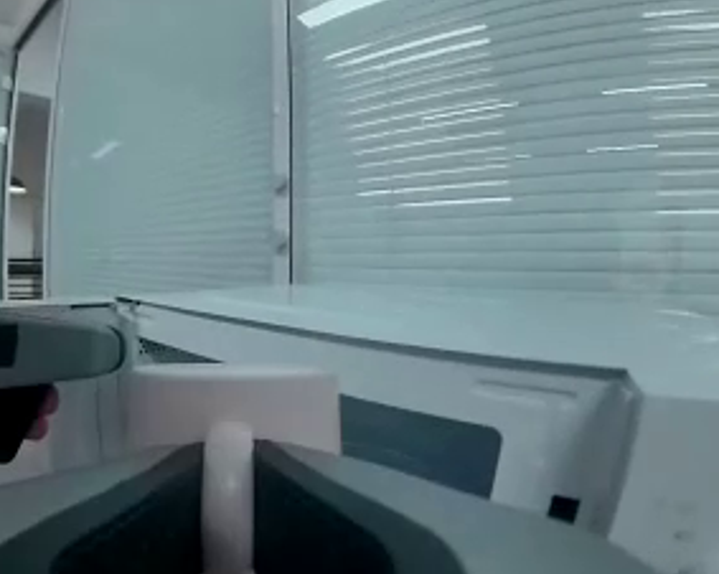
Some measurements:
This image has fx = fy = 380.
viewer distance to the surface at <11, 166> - 68 inches.
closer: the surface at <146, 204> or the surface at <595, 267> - The surface at <595, 267>.
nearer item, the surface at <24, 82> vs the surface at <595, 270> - The surface at <595, 270>.
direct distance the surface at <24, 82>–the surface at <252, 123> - 94 inches.
